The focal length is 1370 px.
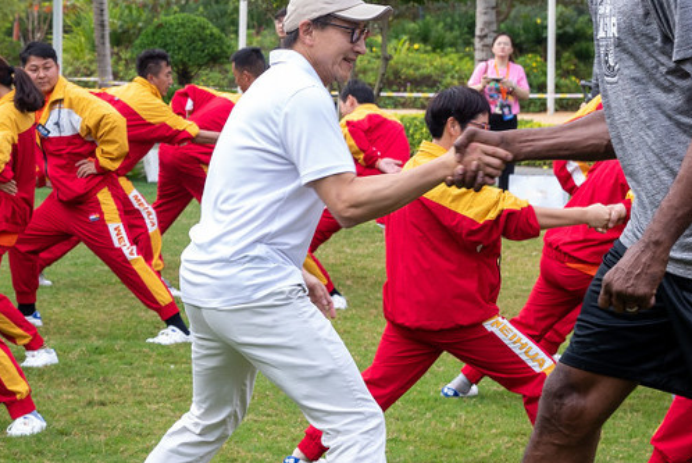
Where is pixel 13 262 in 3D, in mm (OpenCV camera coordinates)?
(-2314, 219, 9398)

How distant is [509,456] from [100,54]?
1992 cm

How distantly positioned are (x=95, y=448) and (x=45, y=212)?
10.3 feet

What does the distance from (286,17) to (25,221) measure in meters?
4.67

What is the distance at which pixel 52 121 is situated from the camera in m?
9.18

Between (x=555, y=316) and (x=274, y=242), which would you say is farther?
(x=555, y=316)

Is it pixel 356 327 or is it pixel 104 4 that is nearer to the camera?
pixel 356 327

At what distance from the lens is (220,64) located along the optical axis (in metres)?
27.6

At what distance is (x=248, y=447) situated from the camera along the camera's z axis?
6.54m

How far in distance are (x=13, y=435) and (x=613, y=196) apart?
3.26 meters

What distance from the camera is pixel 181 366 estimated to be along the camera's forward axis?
27.5 feet

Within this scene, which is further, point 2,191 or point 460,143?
point 2,191

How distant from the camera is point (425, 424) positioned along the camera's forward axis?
281 inches

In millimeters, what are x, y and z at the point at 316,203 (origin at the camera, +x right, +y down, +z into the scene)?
(-95, -87, 4310)

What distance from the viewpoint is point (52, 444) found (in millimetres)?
6541

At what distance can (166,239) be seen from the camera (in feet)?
44.0

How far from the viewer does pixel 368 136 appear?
8979 millimetres

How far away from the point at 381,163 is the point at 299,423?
1677 millimetres

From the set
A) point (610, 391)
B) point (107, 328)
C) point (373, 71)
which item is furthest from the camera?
point (373, 71)

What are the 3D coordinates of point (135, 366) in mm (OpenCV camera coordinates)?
(-1287, 826, 8367)

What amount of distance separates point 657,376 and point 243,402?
137 cm

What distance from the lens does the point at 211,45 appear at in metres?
25.2

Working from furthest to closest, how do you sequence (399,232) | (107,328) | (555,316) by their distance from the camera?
(107,328) → (555,316) → (399,232)
